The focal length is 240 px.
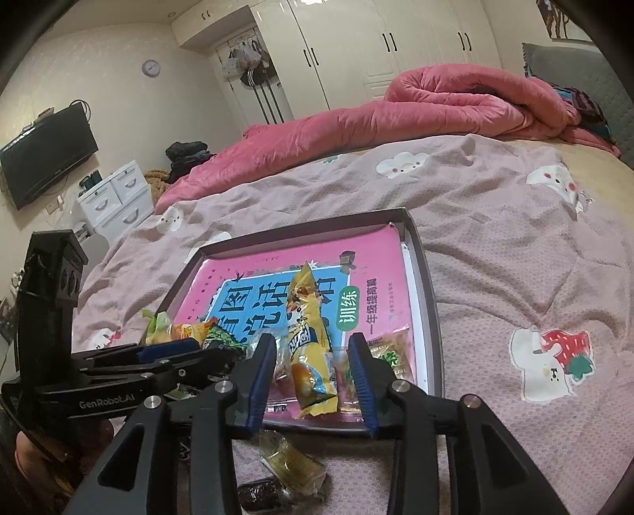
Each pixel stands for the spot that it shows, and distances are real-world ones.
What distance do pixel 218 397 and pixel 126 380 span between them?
0.229 feet

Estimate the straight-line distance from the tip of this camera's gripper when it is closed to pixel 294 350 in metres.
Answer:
0.030

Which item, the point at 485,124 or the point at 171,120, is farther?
the point at 171,120

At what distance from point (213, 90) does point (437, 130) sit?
124.49 inches

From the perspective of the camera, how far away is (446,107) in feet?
1.597

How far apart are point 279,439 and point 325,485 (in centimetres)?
4.6

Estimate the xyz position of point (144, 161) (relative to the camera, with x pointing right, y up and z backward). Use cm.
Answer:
(-147.9, 101.2, -155.7)

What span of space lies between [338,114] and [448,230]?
0.550 meters

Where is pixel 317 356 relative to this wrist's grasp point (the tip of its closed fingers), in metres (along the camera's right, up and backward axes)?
(0.001, -0.014, -0.022)

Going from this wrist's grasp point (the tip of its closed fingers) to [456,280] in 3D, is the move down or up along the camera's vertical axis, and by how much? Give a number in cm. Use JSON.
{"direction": "up", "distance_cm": 3.4}

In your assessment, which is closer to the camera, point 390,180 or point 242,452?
point 242,452

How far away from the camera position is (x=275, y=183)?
475 mm

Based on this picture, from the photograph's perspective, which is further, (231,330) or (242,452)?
(231,330)

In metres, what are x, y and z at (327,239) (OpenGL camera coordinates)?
(0.016, 0.046, -0.298)

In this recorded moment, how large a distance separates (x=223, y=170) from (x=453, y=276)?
0.690m

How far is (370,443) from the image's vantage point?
0.415ft

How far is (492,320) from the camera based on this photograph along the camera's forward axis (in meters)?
0.156

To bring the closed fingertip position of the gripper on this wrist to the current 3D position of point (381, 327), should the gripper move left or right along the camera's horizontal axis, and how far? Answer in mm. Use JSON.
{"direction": "right", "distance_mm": 53}

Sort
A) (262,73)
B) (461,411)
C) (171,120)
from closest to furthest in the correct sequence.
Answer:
(461,411) → (171,120) → (262,73)

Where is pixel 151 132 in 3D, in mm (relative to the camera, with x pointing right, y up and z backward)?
(-1495, 1330, -1571)

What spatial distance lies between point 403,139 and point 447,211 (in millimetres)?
440

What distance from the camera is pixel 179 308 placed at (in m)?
0.293

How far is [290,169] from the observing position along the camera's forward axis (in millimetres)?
645

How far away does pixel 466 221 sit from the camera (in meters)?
0.215

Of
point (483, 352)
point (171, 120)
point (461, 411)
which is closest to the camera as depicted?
point (461, 411)

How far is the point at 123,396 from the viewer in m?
0.081

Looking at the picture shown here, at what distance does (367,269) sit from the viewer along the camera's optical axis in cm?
24.2
